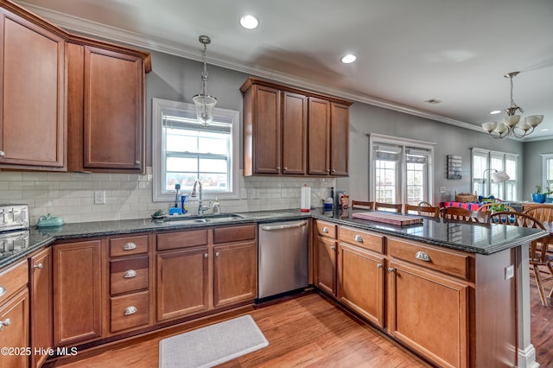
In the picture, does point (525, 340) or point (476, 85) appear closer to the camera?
point (525, 340)

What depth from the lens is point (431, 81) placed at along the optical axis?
3555mm

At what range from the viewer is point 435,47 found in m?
2.66

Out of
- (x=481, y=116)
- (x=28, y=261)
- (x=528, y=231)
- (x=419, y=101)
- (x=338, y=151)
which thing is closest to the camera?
(x=28, y=261)

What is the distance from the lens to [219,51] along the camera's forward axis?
2.78 metres

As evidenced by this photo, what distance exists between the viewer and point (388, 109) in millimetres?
4512

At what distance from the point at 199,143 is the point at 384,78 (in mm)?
2705

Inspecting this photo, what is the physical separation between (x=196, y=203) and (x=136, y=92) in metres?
1.27

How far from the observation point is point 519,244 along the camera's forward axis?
1.54m

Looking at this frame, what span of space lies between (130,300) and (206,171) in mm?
1492

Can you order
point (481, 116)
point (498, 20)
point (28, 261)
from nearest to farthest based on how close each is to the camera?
point (28, 261), point (498, 20), point (481, 116)

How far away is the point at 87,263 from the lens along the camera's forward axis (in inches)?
72.5

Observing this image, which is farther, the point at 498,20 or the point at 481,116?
the point at 481,116

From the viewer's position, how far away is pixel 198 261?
2232 millimetres

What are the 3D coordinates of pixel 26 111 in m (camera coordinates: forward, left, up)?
(1.71, 1.76, 0.51)

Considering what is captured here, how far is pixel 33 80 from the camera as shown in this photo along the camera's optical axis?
1747 millimetres

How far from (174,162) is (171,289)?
135 cm

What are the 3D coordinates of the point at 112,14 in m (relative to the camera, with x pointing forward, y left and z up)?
(2.18, 1.47, 1.52)

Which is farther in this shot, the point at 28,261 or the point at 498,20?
the point at 498,20

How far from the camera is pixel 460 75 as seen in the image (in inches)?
131

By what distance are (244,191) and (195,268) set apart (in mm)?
1164

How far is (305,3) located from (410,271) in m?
2.27

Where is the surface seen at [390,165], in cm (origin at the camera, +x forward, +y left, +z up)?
(460, -215, 35)
